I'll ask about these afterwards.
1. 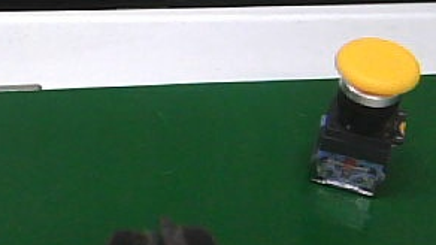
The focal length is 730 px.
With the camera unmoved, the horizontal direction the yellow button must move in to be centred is left.
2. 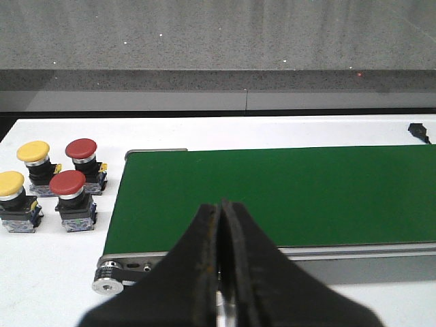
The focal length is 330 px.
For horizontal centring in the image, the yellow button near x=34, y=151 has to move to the right.
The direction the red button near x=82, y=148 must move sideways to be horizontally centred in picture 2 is right.
